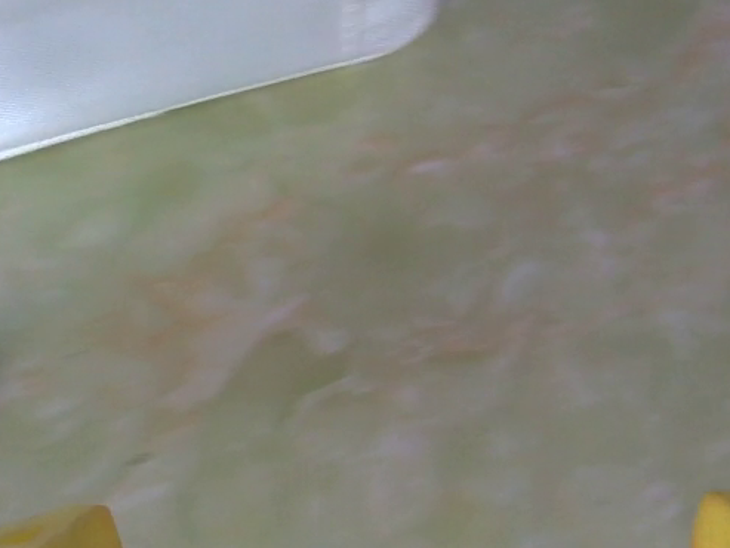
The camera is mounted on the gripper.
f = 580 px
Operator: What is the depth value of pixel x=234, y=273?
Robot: 20.6 centimetres
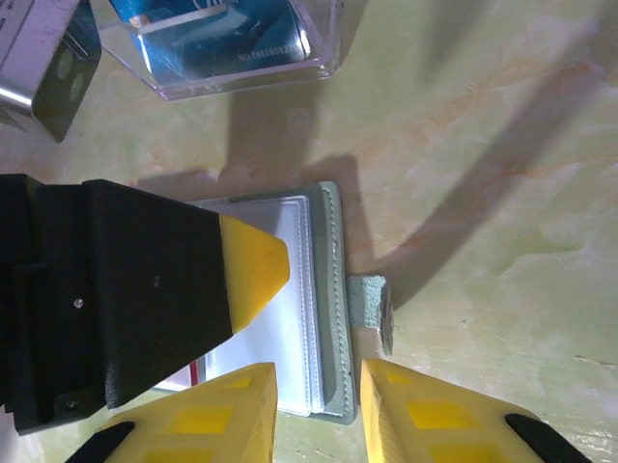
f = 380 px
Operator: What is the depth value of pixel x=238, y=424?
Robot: 6.3 centimetres
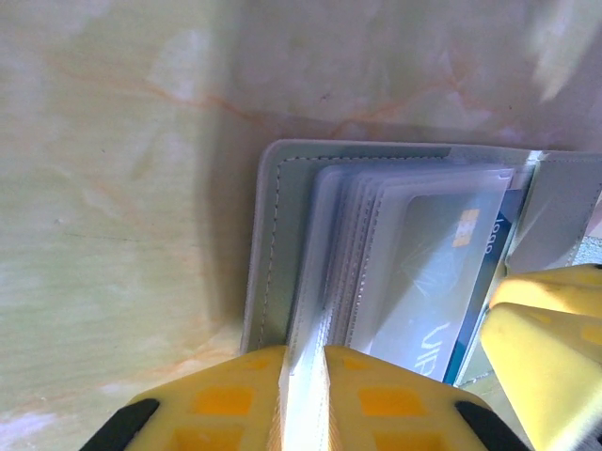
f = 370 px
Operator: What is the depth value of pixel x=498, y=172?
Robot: 10.1 centimetres
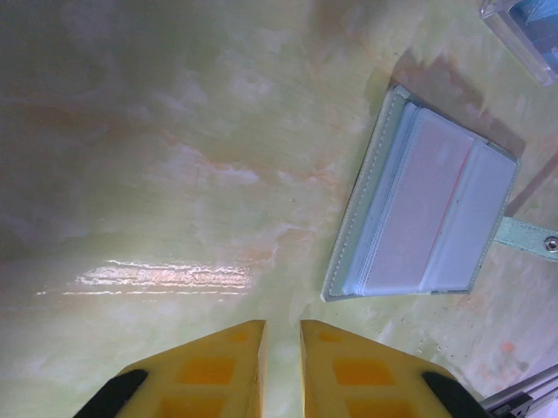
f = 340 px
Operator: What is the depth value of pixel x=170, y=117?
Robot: 10.7 centimetres
